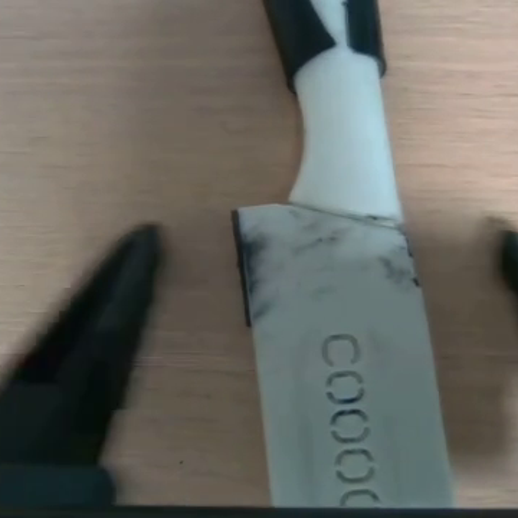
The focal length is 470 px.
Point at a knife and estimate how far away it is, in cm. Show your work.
Position in the image: (335, 331)
Opposite edges: (240, 270), (408, 246)
Size in pixels = sqrt((408 - 240)^2 + (270 - 246)^2) = 170 px
True size: about 4.7 cm
Distance from the camera = focal length * true size / size in pixels = 470 * 4.7 / 170 = 13.0 cm
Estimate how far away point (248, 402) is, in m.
0.133
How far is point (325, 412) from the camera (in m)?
0.119
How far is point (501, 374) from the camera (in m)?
0.137
